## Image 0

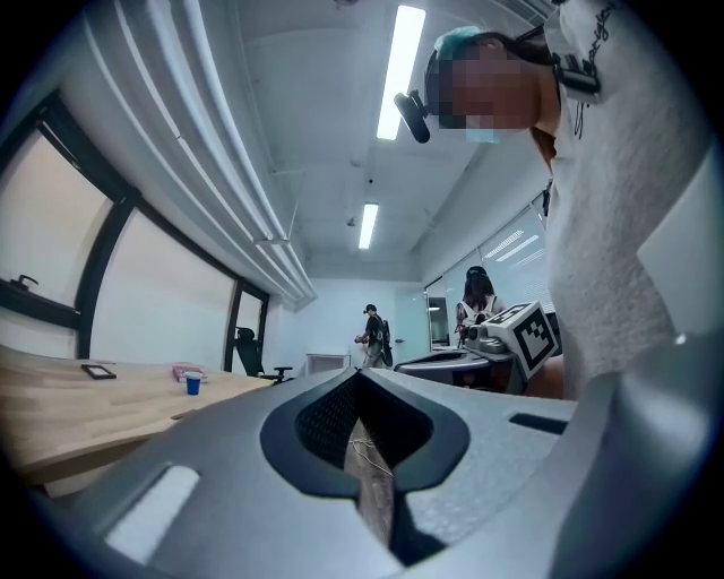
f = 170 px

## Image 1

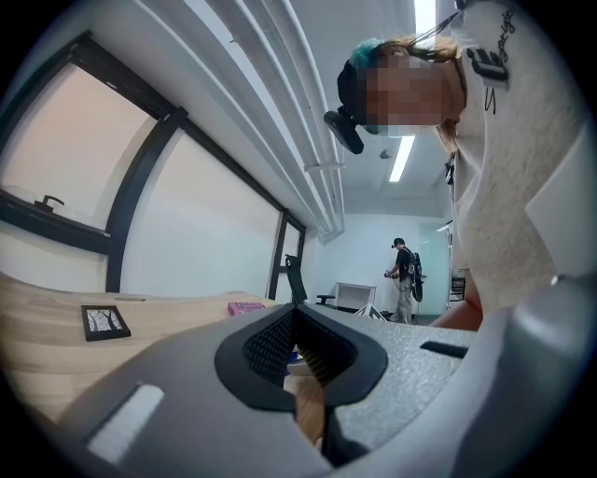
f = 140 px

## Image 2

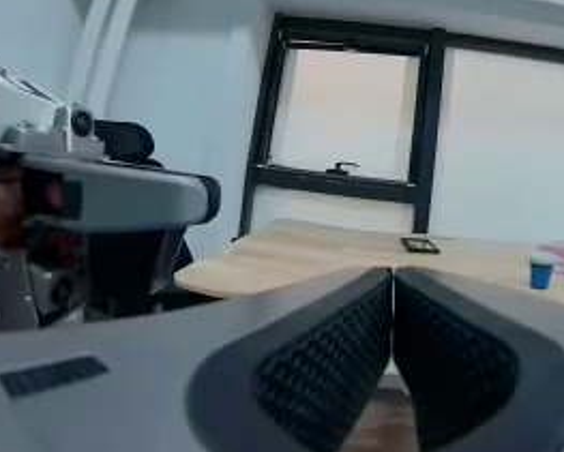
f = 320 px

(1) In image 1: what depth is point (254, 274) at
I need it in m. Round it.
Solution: roughly 1.6 metres
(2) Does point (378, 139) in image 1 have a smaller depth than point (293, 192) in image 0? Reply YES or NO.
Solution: YES
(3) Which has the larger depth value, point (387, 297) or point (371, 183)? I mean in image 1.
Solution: point (371, 183)
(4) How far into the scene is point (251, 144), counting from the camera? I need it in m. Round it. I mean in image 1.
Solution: roughly 0.9 metres
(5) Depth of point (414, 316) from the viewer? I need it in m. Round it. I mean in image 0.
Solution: roughly 4.1 metres
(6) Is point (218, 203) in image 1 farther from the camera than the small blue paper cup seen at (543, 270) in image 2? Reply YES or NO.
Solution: YES
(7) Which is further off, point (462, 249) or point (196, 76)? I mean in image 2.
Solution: point (196, 76)
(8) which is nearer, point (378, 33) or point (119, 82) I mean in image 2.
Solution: point (378, 33)
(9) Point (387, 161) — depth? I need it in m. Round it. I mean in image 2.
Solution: roughly 1.6 metres
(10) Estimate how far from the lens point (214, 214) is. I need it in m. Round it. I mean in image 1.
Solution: roughly 1.0 metres
